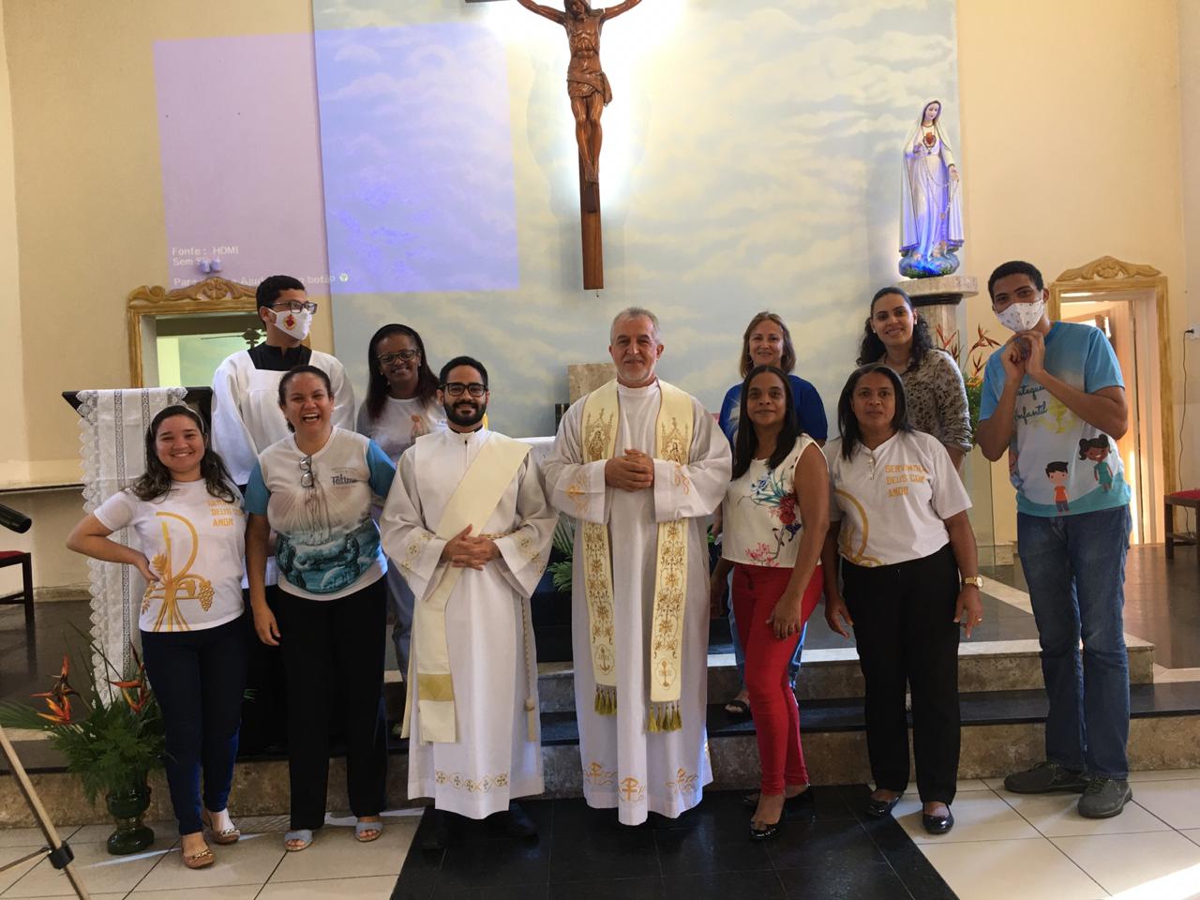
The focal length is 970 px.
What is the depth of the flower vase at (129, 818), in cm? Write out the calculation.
Endpoints: (125, 786), (130, 854)
Actual size ≈ 21.1 cm
Size in the image = √((130 - 125)² + (854 - 786)²) = 68 px
Distance = focal length × actual size / size in the image = 970 × 21.1 / 68 = 301.0 cm
